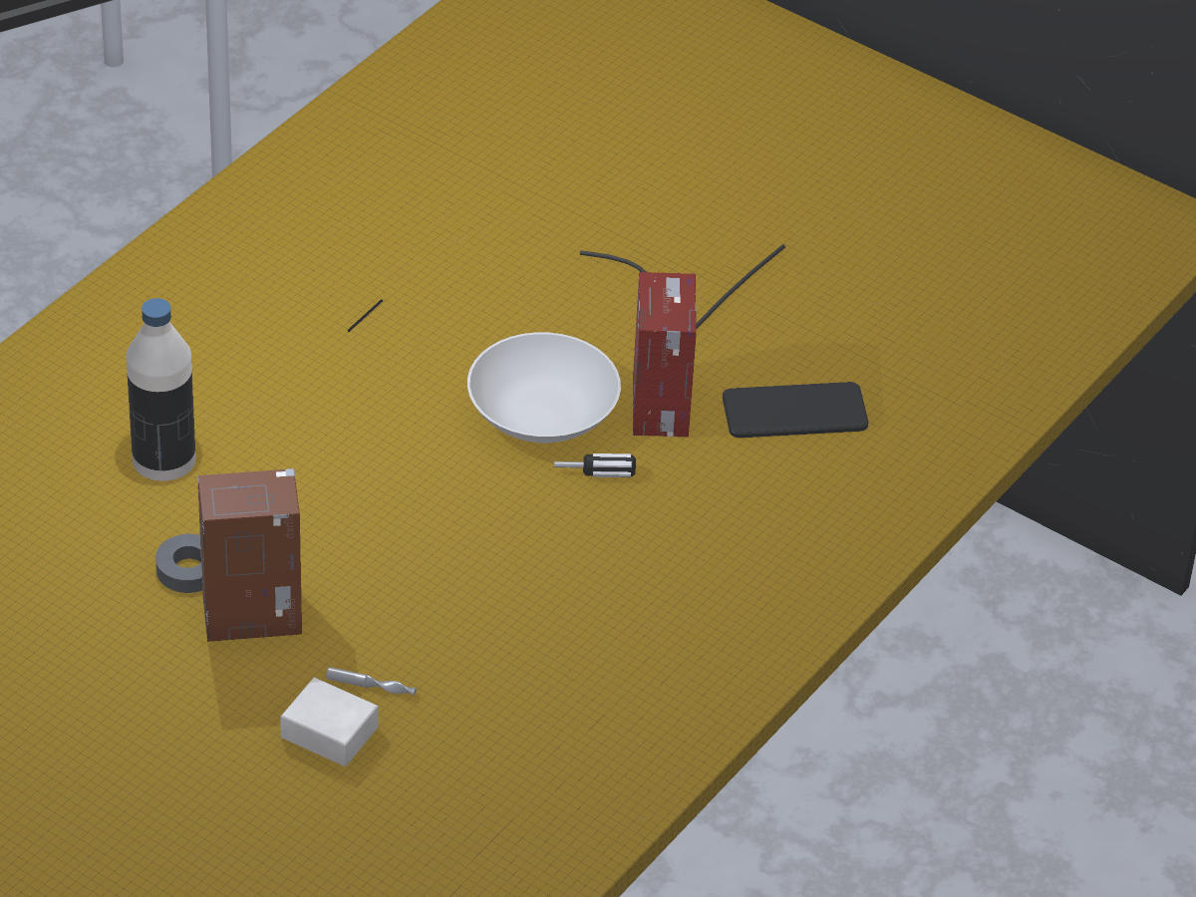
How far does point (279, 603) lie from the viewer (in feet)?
13.200

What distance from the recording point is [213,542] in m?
3.950

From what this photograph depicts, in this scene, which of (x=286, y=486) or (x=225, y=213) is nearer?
(x=286, y=486)

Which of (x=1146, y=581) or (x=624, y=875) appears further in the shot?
(x=1146, y=581)

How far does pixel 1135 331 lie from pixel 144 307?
1.133m

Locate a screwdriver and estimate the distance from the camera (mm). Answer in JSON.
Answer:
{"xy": [604, 464], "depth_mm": 4227}

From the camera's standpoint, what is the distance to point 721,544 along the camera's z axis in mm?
4178

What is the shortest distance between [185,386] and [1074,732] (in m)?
1.299

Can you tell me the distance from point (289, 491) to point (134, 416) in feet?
0.935

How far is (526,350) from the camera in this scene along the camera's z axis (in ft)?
14.254

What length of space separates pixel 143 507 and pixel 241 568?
0.245m

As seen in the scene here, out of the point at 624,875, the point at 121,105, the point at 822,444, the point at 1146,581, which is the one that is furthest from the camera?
the point at 121,105

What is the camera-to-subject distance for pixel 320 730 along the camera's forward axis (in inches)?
154.36

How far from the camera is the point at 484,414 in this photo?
4.246m

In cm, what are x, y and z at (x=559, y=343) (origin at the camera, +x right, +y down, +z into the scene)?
(-4.2, -11.6, 434.5)

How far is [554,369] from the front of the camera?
14.260ft

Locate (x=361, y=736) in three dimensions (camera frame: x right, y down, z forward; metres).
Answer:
(-0.236, 0.286, 3.938)

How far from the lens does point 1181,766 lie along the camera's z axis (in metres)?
4.804
